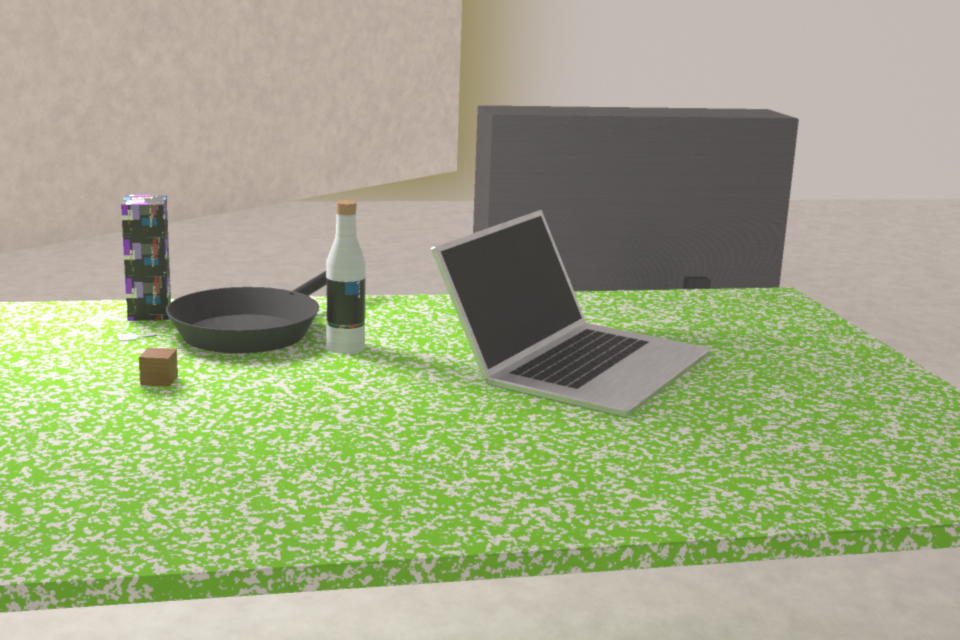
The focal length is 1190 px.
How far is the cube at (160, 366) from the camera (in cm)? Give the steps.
Actual size: about 5.3 cm
Endpoints: (139, 366), (177, 367)
Apparent size = sqrt((177 - 139)^2 + (367 - 366)^2) = 38 px
Distance from the camera = focal length * actual size / apparent size = 1190 * 5.3 / 38 = 166.0 cm
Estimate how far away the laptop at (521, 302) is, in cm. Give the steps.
Actual size: about 36.9 cm
Endpoints: (448, 242), (643, 403)
Apparent size = sqrt((643 - 448)^2 + (403 - 242)^2) = 253 px
Distance from the camera = focal length * actual size / apparent size = 1190 * 36.9 / 253 = 173.6 cm
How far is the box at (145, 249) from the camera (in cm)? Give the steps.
Actual size: about 20.3 cm
Endpoints: (143, 196), (148, 320)
Apparent size = sqrt((148 - 143)^2 + (320 - 196)^2) = 124 px
Distance from the camera = focal length * actual size / apparent size = 1190 * 20.3 / 124 = 194.8 cm
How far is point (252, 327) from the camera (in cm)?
192.1
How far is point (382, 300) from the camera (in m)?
2.11
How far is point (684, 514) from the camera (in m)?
1.34
